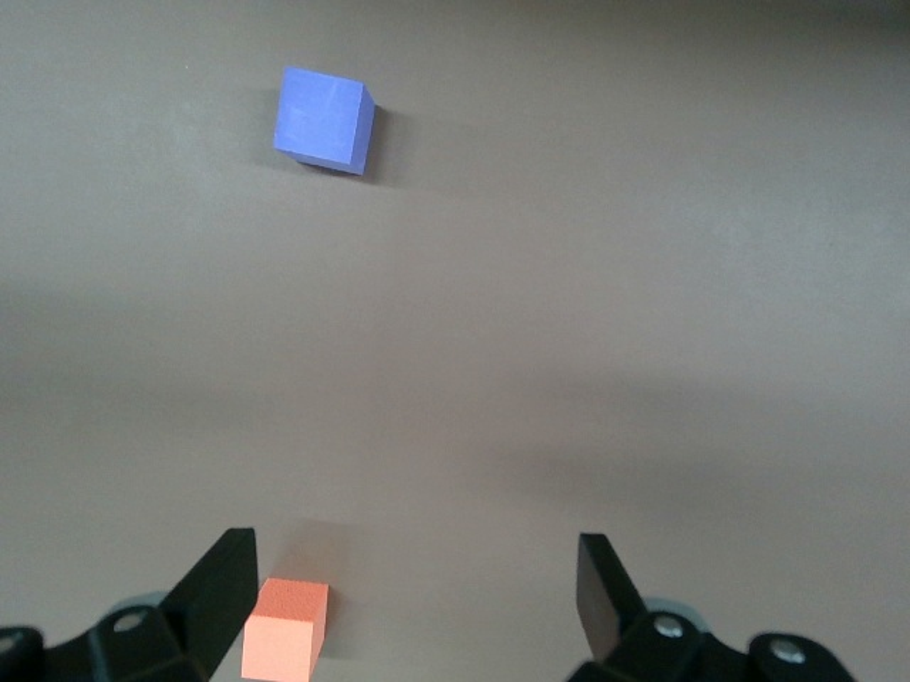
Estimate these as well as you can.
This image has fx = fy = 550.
Prompt: If the orange block at column 286, row 624 gets towed away from the middle of the image, which side goes first, right or left?
Response: left

Prompt: Is the right half of the image free of the orange block at column 286, row 624?
Response: yes

